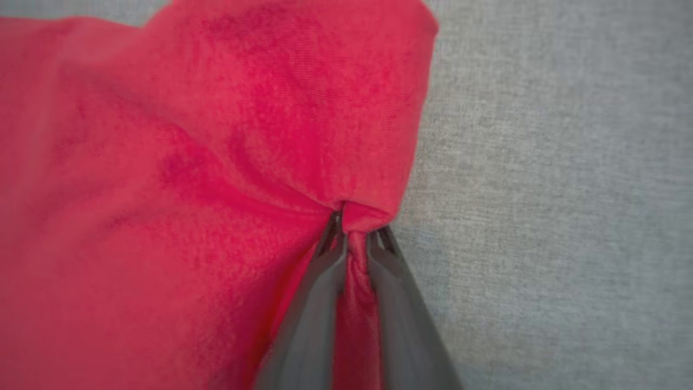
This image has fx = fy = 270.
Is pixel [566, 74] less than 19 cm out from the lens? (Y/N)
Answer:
Y
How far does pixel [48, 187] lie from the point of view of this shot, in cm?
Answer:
11.6 cm
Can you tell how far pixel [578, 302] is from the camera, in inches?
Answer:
3.6 in
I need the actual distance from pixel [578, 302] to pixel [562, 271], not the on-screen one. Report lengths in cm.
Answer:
1.3 cm
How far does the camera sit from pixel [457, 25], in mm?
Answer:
102 mm
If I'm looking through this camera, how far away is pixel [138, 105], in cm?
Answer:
10.7 cm
